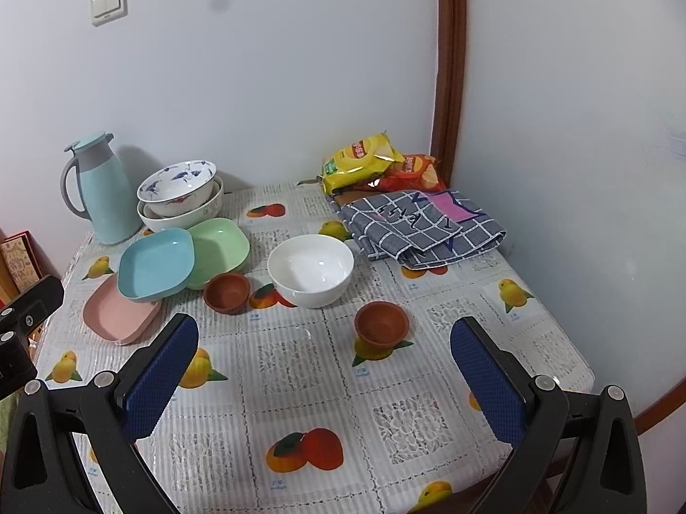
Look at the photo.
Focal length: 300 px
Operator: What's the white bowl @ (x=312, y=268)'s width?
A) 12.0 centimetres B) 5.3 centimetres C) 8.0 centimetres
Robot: A
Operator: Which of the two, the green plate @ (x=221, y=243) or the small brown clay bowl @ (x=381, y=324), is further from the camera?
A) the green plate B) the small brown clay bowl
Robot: A
